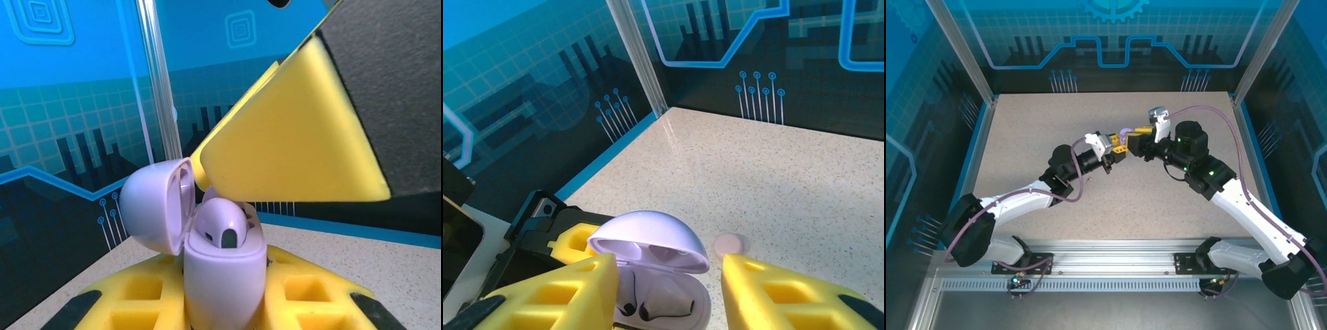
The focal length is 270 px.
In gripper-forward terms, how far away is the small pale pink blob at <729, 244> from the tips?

27.5 cm

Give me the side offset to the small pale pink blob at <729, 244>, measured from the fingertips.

10.4 cm right

